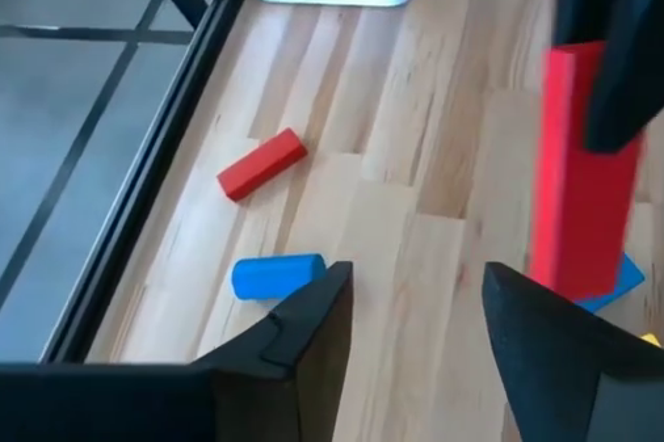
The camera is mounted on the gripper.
Could you work out how far sideways the hand must move to line up with the blue block @ (x=268, y=277)?
(a) right: 9.4 cm
(b) left: 9.4 cm
=> b
Could you work out how far sideways the hand must move to line up with the long red block @ (x=282, y=151)?
(a) right: 9.7 cm
(b) left: 9.7 cm
=> b
Approach-axis distance from fingertips to the long red block @ (x=282, y=151), please.
(a) 25.0 cm
(b) 46.2 cm
(c) 85.4 cm
=> a
